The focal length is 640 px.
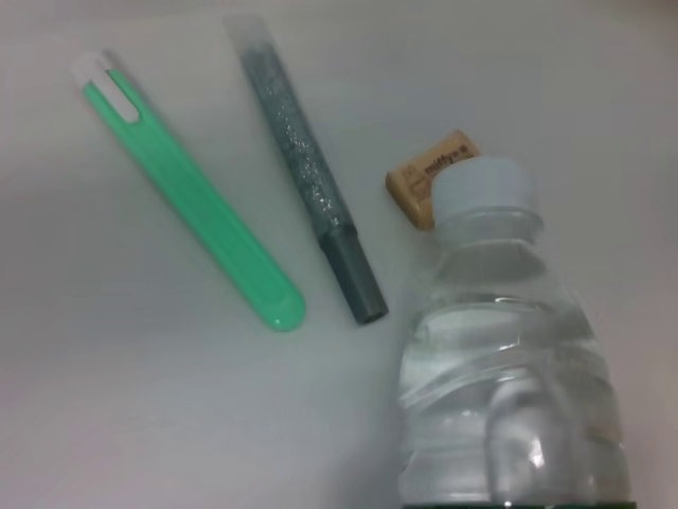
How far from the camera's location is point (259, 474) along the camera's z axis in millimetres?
198

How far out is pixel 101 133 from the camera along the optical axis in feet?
0.77

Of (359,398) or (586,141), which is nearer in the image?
(359,398)

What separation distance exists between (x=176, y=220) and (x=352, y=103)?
0.08 m

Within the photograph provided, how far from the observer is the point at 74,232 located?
0.729 feet

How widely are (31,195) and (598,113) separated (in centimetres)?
20.7

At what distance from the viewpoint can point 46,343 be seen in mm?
210

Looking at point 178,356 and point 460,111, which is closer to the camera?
point 178,356

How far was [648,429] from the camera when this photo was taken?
204mm

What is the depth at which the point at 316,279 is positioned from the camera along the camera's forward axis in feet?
0.72

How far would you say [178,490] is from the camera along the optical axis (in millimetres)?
196

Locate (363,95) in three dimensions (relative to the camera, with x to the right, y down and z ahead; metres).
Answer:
(0.007, -0.060, 0.243)

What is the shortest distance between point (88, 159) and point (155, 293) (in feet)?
0.19

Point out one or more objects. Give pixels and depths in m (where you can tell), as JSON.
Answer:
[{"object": "eraser", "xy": [430, 179]}, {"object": "glue", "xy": [306, 179], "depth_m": 0.219}, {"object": "knife", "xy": [190, 200], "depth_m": 0.218}, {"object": "bottle", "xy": [498, 371]}]

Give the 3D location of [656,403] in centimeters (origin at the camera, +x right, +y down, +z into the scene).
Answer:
(9.9, 4.7, 20.7)

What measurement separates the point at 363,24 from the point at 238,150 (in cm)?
7.2

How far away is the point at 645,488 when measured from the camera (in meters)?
0.20
